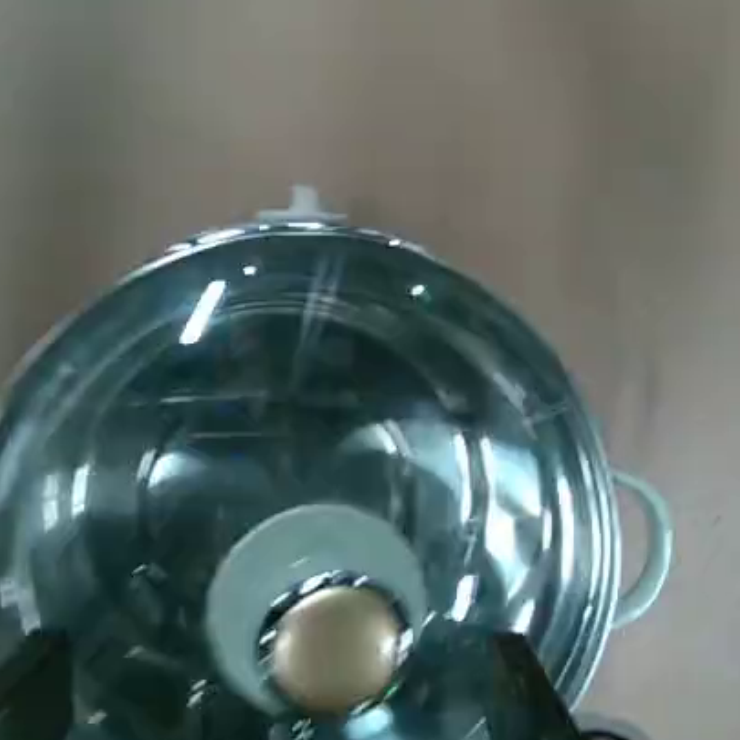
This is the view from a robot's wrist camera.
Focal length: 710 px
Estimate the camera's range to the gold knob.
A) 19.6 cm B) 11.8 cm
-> A
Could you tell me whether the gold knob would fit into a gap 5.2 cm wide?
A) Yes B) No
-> A
